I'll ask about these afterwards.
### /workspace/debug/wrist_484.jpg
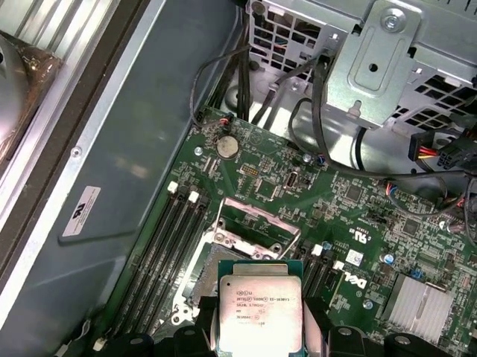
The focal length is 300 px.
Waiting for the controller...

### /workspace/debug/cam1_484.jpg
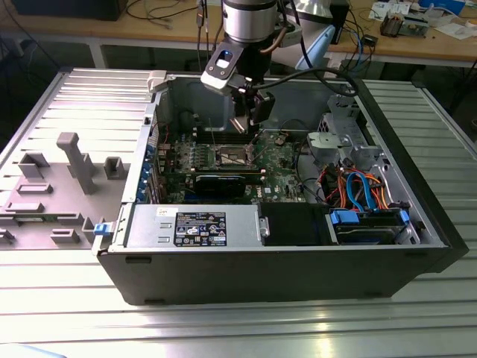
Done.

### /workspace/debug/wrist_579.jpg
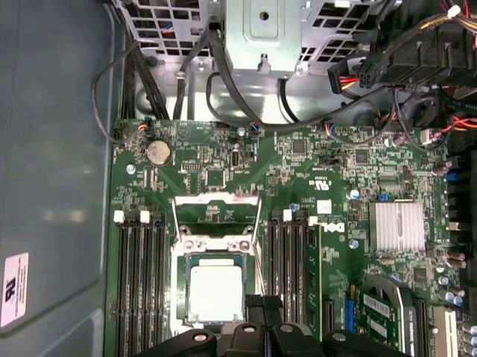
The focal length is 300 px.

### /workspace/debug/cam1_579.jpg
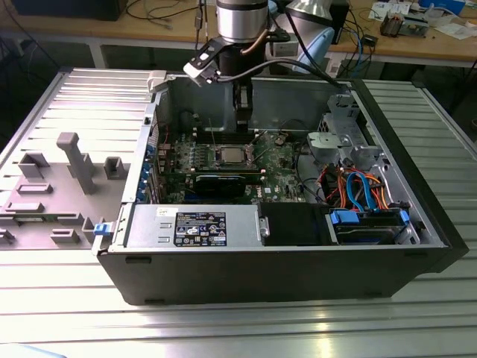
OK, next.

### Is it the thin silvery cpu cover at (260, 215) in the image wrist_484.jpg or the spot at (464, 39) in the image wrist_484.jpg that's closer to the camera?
the spot at (464, 39) in the image wrist_484.jpg

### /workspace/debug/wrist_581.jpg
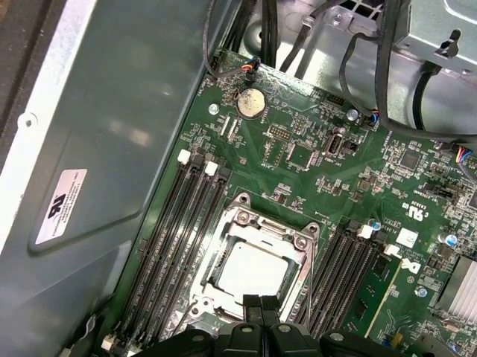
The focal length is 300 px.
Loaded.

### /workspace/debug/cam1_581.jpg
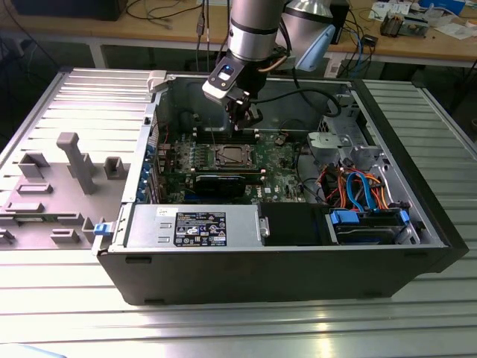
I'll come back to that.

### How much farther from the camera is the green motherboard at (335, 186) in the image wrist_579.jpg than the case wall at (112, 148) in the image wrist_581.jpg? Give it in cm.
13.0 cm

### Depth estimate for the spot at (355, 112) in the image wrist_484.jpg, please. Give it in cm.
around 19.2 cm

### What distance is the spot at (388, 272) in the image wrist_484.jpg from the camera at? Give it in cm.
around 25.6 cm

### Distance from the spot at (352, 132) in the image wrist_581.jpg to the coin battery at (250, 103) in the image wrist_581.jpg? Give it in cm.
around 7.7 cm

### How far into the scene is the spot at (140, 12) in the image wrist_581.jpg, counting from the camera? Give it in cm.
around 10.8 cm

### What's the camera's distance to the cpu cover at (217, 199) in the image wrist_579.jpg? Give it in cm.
around 24.5 cm

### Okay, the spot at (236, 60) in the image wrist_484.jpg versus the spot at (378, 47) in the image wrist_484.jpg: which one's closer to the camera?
the spot at (378, 47) in the image wrist_484.jpg

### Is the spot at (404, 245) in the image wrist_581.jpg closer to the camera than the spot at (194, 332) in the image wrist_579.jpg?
no

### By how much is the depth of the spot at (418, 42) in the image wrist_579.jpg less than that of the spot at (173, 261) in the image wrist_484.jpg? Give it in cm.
6.8 cm

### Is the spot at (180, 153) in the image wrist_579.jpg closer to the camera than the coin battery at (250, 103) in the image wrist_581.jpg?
no

